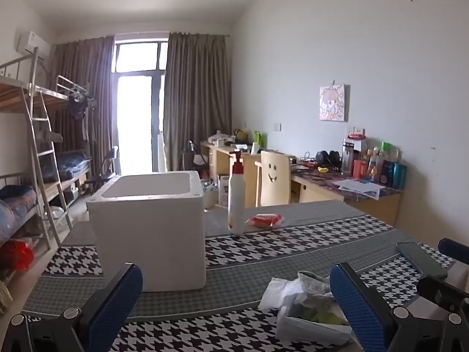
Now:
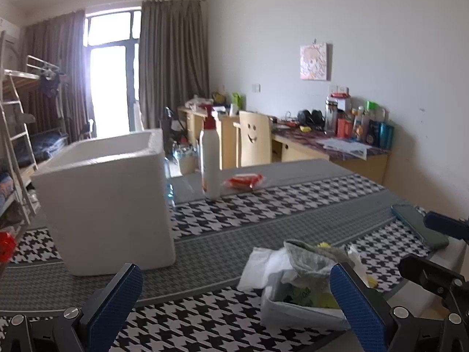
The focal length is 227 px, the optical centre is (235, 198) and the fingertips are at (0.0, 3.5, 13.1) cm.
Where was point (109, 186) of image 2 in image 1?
[158, 219]
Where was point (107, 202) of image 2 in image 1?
[154, 232]
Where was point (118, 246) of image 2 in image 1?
[158, 269]
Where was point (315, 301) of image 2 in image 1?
[320, 320]
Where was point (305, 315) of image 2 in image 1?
[313, 328]
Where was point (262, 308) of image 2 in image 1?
[277, 324]
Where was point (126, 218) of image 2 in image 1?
[169, 247]
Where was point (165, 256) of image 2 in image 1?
[198, 280]
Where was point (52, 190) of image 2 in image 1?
[105, 217]
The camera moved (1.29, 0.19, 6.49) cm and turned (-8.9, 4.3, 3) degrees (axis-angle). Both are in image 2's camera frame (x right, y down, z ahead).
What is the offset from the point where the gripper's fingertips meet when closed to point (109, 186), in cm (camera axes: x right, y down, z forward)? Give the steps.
Same point in image 1: (158, 219)
Lens distortion: too large to triangulate
Depth ≈ 22.1 cm
Right of the camera ≈ -13.8 cm
Down from the camera ≈ -1.3 cm
From the fingertips = (right, down, depth) − fingertips = (-13.8, -1.3, 22.1) − (0.0, 3.5, 13.1) = (-13.8, -4.8, 9.0) cm
Between the fingers? no
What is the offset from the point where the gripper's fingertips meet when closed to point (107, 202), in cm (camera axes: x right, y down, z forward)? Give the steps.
Same point in image 1: (154, 232)
Lens distortion: too large to triangulate
Depth ≈ 22.7 cm
Right of the camera ≈ -14.5 cm
Down from the camera ≈ 0.4 cm
From the fingertips = (right, down, depth) − fingertips = (-14.5, 0.4, 22.7) − (0.0, 3.5, 13.1) = (-14.5, -3.1, 9.6) cm
Between the fingers? no
